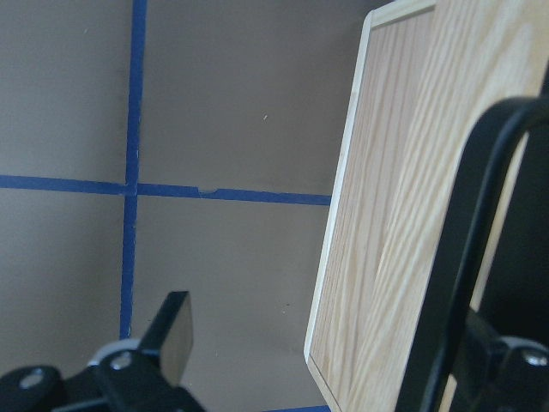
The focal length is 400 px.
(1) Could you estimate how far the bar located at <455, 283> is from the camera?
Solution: It's 11.5 centimetres away.
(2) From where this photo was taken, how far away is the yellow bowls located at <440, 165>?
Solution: This photo doesn't show any yellow bowls.
